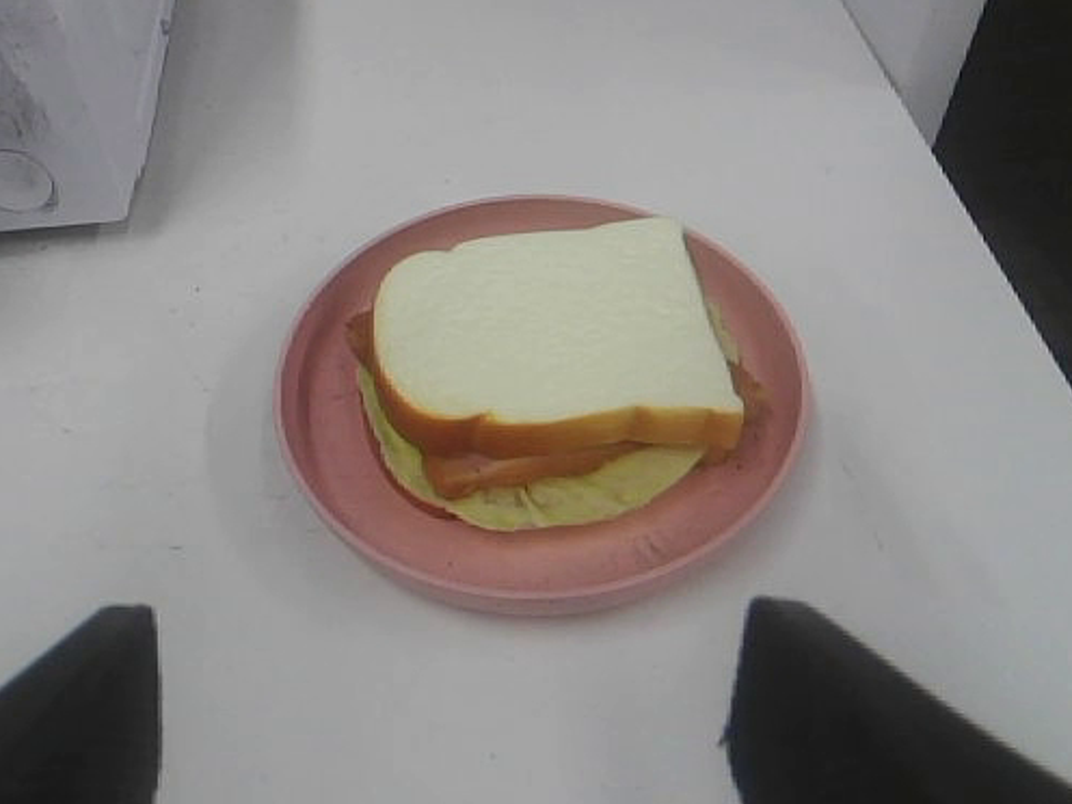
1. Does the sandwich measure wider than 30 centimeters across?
nope
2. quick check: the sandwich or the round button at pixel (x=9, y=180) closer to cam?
sandwich
